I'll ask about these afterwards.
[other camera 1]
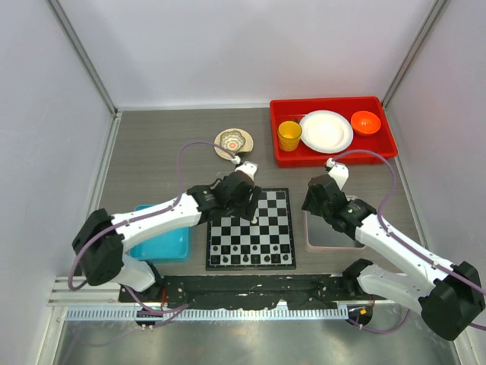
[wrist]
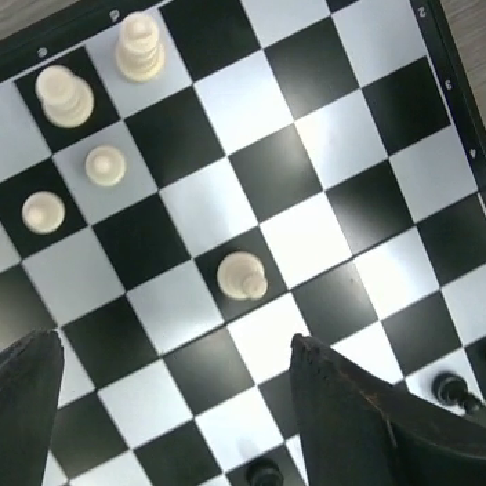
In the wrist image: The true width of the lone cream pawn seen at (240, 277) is 0.8 inches.
